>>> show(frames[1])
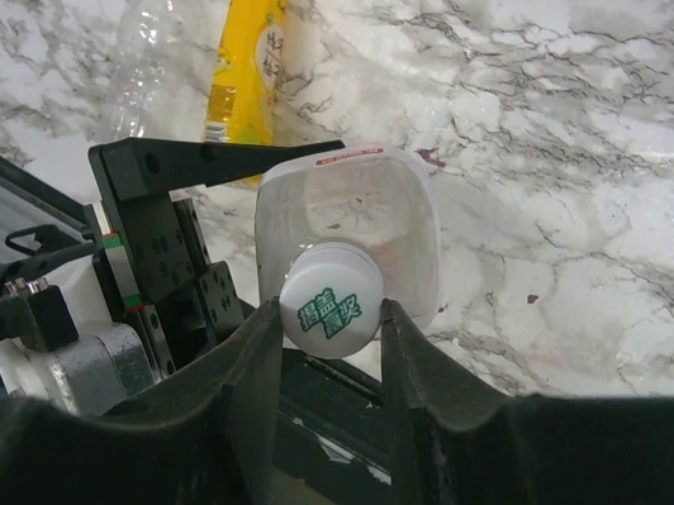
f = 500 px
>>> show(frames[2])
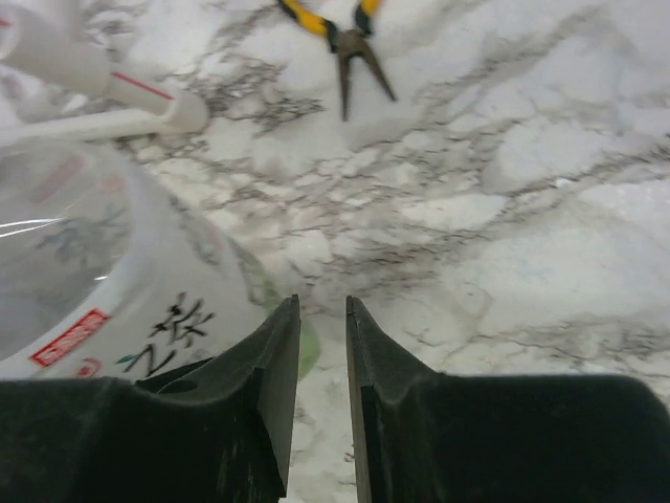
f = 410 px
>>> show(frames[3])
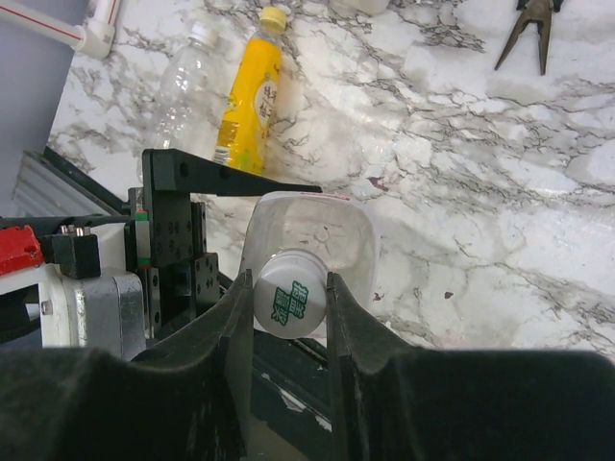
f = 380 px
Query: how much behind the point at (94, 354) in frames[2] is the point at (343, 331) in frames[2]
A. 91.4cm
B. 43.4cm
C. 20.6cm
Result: C.
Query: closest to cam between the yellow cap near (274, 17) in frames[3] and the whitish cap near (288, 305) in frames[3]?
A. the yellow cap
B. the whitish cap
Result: B.
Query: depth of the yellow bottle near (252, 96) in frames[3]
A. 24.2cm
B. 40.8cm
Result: B.
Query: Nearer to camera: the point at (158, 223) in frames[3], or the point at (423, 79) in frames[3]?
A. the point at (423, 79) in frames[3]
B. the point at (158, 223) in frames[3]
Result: B.
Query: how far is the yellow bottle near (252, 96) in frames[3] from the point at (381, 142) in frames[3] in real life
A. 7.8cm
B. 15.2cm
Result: B.
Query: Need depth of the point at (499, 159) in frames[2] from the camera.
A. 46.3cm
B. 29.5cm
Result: B.
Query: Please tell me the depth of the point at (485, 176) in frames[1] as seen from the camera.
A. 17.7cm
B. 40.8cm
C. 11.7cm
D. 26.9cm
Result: B.
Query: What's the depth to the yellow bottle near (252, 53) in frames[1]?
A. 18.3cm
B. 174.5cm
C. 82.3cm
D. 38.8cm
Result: D.
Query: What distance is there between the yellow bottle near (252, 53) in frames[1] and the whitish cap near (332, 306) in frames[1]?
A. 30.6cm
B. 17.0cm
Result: A.
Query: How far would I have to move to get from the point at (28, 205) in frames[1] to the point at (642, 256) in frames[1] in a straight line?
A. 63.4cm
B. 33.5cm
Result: A.
